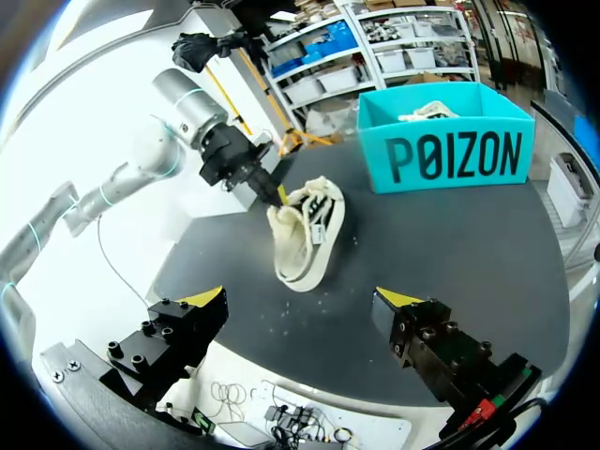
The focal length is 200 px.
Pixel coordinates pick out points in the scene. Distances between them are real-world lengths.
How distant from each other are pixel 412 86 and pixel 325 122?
2213mm

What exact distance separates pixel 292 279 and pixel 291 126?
2545mm

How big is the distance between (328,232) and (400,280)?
0.502ft

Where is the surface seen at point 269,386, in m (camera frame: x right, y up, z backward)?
(-0.164, -0.847, -0.753)

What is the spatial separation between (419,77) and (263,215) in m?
1.918

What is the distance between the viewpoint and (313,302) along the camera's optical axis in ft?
1.034

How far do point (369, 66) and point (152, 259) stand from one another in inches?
104.42

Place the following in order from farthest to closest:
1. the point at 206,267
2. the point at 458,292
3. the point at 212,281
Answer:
the point at 206,267 > the point at 212,281 > the point at 458,292

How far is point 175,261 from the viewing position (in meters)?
0.646

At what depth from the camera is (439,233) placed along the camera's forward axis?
28.2 cm

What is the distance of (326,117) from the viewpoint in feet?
7.688

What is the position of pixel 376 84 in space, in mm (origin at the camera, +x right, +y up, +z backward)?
(795, 1459, -1620)

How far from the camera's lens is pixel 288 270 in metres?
0.334

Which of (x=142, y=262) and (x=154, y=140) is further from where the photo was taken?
(x=142, y=262)

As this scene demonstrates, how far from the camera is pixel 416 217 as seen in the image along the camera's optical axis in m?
0.328

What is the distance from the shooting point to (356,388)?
0.624 feet

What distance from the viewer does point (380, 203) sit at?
39.2 cm

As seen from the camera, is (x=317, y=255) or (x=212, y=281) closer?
(x=317, y=255)

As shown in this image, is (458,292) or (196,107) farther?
(196,107)

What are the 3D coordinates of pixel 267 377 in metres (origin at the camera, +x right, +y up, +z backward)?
(-0.190, -0.875, -0.857)

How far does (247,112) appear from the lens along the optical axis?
213.1 centimetres

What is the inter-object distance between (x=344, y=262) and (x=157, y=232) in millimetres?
1635

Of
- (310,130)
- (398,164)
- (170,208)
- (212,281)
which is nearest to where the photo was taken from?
(398,164)
